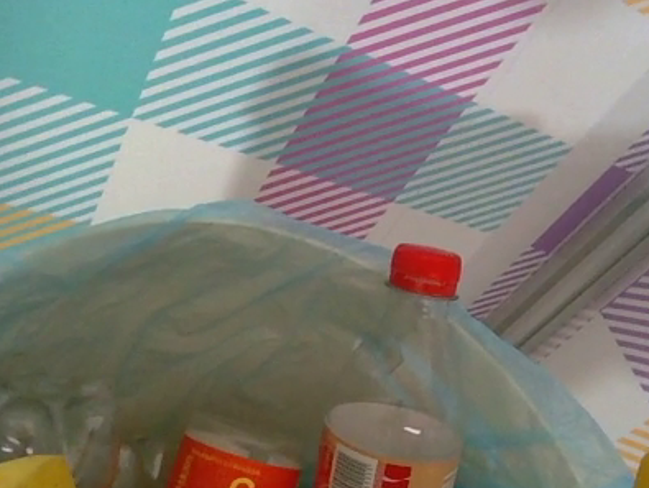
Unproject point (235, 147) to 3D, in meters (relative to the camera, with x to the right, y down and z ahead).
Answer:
(-0.052, -0.057, 0.383)

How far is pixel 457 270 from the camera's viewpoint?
0.27 meters

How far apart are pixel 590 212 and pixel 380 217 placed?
16.1 cm

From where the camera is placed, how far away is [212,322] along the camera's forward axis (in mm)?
276

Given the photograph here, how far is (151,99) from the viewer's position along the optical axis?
0.35 metres

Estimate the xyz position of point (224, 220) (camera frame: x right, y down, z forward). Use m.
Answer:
(-0.040, -0.009, 0.258)

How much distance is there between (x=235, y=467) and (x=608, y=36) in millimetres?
306

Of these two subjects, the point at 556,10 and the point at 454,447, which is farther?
the point at 556,10

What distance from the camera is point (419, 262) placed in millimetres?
267

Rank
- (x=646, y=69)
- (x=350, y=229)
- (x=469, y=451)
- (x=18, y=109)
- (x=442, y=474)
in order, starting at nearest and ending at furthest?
(x=442, y=474) → (x=469, y=451) → (x=18, y=109) → (x=646, y=69) → (x=350, y=229)

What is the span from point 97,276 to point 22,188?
197 millimetres

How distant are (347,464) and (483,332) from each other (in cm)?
8.2

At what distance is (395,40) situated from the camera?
347mm

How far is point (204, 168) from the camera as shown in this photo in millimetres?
391

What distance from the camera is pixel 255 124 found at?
1.225ft

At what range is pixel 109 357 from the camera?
25.3cm

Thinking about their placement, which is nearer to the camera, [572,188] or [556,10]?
[556,10]

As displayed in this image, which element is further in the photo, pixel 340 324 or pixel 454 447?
pixel 340 324

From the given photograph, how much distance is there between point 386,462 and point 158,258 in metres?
0.12

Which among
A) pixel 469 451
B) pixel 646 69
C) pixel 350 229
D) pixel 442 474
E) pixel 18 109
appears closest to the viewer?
pixel 442 474

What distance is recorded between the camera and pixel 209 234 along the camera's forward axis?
0.836 ft

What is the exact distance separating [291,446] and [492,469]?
0.297 ft

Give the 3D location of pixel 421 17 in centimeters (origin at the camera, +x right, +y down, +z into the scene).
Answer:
(5.1, -12.0, 33.9)
